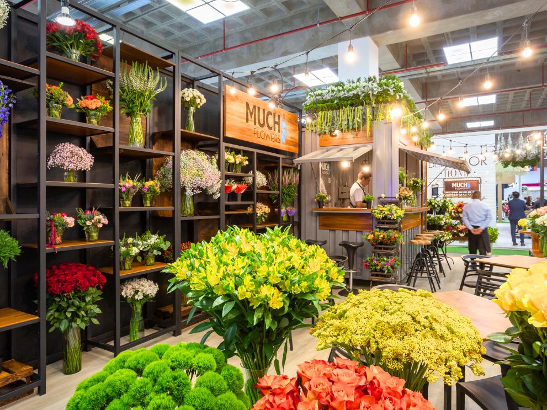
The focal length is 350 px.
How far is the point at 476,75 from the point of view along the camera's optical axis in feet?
29.8

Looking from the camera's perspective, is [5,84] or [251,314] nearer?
[251,314]

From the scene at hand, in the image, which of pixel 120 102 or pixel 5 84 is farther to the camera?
pixel 120 102

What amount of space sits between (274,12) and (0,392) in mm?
7038

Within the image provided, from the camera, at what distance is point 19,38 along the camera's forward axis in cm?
304

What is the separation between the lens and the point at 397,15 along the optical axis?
5.98m

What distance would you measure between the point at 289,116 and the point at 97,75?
3.48 m

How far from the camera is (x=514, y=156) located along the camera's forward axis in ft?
37.1

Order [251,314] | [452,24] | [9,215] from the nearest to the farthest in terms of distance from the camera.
[251,314]
[9,215]
[452,24]

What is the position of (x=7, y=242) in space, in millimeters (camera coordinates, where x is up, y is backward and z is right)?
(-262, -2522, -1858)

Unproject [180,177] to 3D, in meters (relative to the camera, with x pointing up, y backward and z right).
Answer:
(0.31, -4.00, -1.05)

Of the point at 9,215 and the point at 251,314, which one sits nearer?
the point at 251,314

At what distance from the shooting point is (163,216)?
4.09 meters

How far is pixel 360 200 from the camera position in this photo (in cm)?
618

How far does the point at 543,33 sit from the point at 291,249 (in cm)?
916

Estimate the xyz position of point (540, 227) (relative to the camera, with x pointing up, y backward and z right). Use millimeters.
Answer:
(-250, -3819, 3021)

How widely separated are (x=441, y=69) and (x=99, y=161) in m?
8.06

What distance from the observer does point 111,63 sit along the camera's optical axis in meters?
3.77

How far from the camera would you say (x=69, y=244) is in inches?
121

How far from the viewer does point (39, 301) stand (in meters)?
2.77

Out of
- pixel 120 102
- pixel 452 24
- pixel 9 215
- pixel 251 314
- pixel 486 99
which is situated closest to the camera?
pixel 251 314

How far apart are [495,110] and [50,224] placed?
1364cm

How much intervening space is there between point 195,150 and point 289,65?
4467 mm
